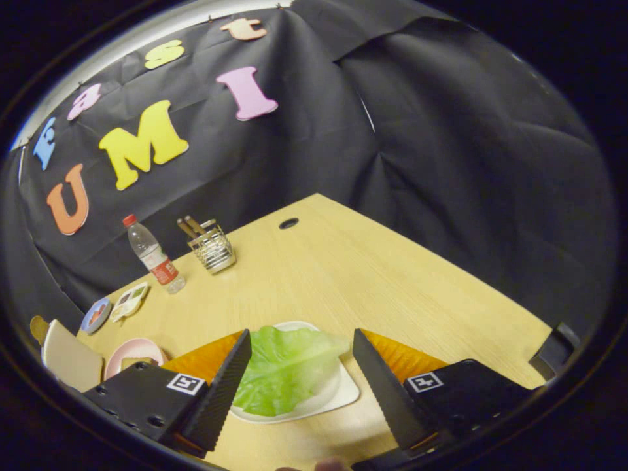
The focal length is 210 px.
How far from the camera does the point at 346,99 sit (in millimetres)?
725

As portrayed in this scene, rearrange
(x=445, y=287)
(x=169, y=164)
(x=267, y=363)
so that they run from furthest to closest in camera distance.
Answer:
(x=169, y=164) > (x=445, y=287) > (x=267, y=363)

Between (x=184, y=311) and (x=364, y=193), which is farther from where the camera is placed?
(x=364, y=193)

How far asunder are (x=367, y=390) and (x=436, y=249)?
2.796 ft

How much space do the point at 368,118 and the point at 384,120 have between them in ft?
0.328

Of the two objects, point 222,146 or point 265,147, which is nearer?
point 222,146

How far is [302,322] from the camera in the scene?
0.243 m

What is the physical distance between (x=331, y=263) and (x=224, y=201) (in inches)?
22.67

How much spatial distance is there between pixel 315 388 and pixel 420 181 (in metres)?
0.833

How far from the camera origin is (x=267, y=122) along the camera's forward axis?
69.4cm

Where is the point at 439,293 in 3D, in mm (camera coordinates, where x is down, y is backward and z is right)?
(85, -228, 164)

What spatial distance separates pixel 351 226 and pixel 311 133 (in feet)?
1.824

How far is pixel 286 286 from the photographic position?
336 millimetres

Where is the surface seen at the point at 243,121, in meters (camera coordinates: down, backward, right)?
(-0.505, -0.661, -0.268)

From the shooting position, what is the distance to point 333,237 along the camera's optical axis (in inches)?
17.18

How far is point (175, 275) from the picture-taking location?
420 millimetres

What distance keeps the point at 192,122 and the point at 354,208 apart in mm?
819

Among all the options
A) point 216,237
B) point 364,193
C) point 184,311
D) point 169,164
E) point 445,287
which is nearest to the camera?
point 445,287

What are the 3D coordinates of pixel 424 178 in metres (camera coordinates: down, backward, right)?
(-0.253, -0.711, 0.429)

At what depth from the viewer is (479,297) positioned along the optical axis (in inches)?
7.56

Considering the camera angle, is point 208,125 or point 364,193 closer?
point 208,125

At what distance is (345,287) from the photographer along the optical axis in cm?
29.8

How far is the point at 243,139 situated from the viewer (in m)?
0.690
